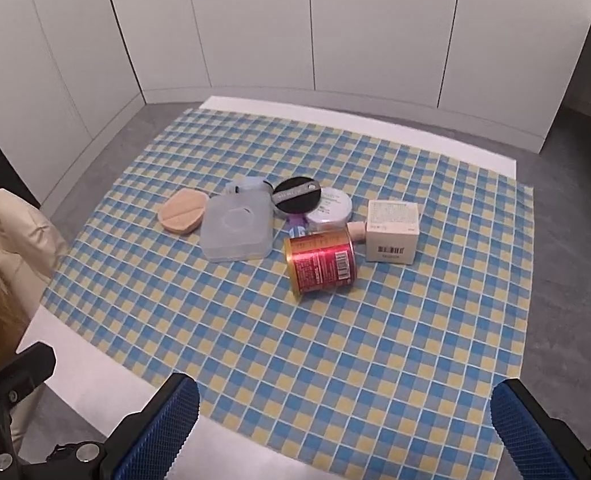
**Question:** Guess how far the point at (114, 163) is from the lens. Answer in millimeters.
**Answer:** 1318

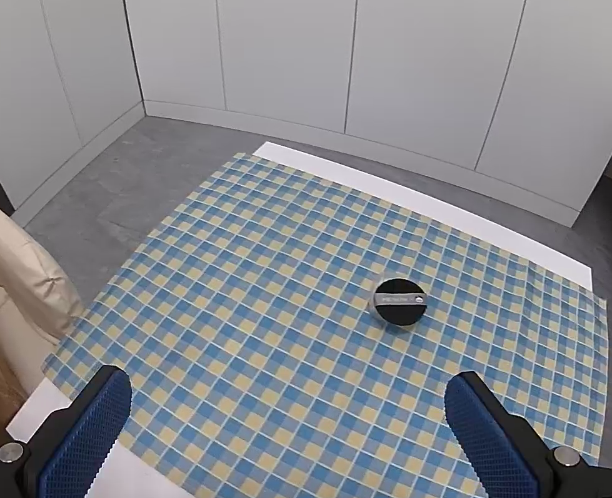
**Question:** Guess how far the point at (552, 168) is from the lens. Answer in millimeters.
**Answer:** 1069

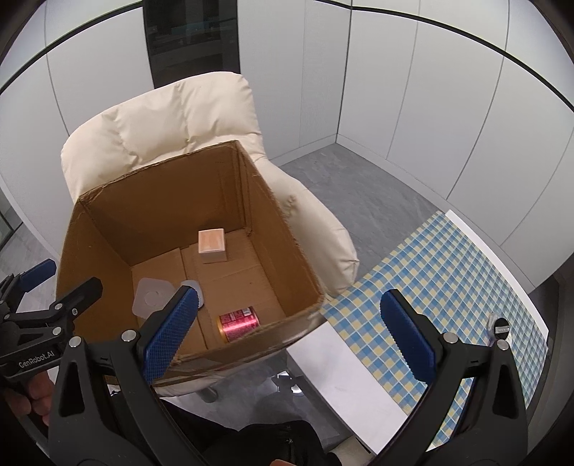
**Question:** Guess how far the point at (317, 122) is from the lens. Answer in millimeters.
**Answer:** 1299

